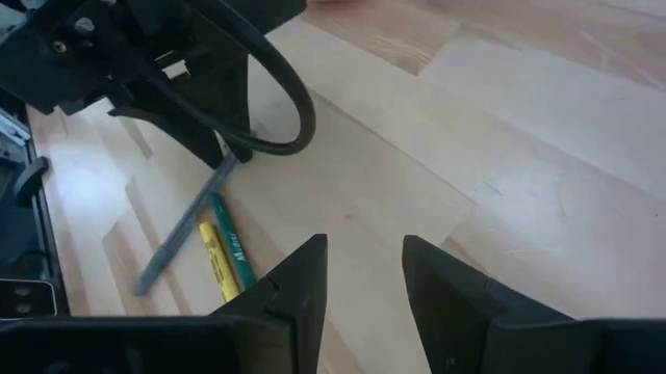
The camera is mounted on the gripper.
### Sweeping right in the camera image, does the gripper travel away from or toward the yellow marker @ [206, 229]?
Away from.

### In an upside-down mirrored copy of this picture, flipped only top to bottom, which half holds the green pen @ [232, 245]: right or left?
Left.

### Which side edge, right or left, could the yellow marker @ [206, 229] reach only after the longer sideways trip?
Right.

